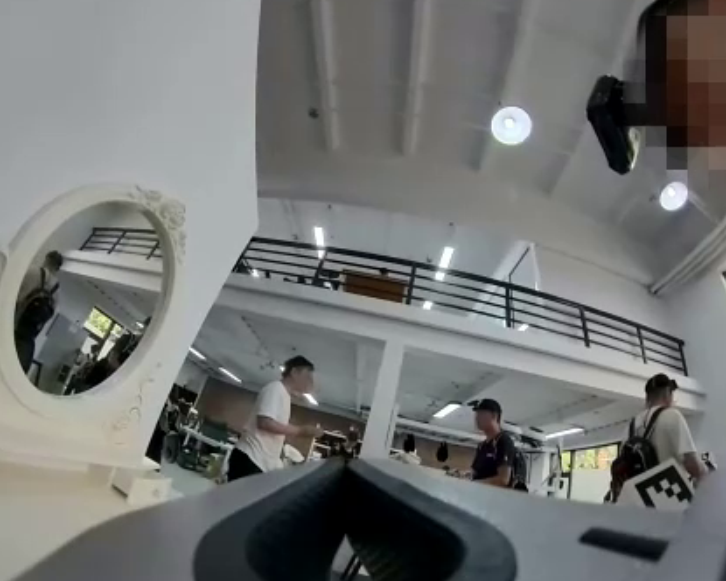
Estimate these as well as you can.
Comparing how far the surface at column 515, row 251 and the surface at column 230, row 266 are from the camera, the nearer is the surface at column 230, row 266.
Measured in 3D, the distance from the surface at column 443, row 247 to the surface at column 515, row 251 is 135 cm.
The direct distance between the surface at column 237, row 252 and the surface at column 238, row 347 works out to 412 cm.
